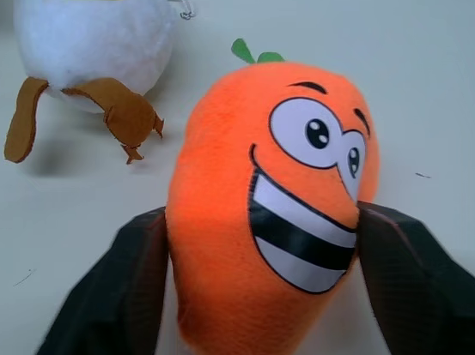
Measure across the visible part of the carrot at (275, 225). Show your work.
True size ~ 5.2 cm
Endpoints: (169, 193), (356, 250)
Apparent size = sqrt((356 - 169)**2 + (250 - 193)**2) = 195 px
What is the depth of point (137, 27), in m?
0.130
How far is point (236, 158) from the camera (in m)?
0.087
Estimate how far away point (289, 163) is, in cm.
8.5
